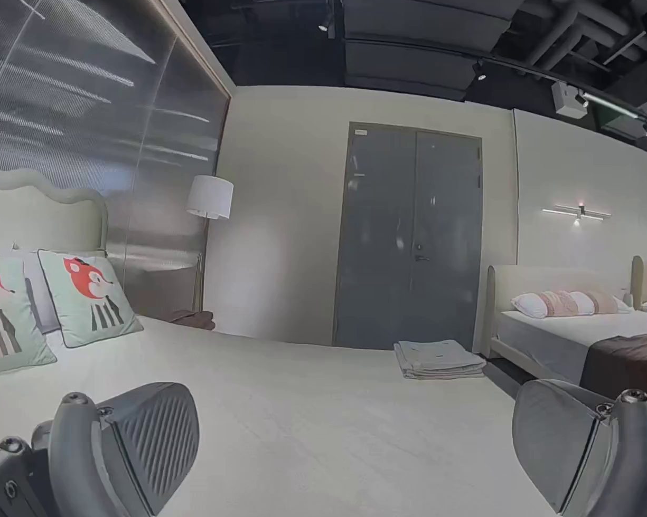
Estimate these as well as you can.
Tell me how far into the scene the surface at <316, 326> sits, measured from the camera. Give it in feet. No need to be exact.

The surface at <316, 326> sits about 10 feet away.

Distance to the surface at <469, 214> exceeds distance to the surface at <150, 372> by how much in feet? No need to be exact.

About 7 feet.

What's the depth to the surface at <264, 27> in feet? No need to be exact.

I'd say 10 feet.

